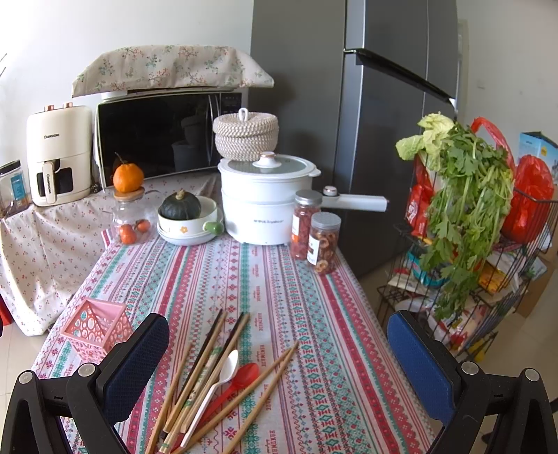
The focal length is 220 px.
Please tell me the depth of the dark squash near (181, 206) as seen from the camera. I need it in inches.
=> 22.7
What is the depth value of the white pot near (263, 199), in inches?
=> 21.5
The orange near (128, 178) is how far from the camera, in inches?
=> 21.2
Which object has the greater depth, the white spoon near (230, 368) or the spot at (452, 71)?
=> spot at (452, 71)
what is distance of the spot at (393, 220) to the camera
I need it in inches.
=> 39.5
Check the photo: how much farther is the spot at (204, 28) than the spot at (367, 319), in inches?
=> 14.9
Is the spot at (203, 332) at a shallower depth than the spot at (470, 272)? Write 1 for yes and 0 for no.
=> 0
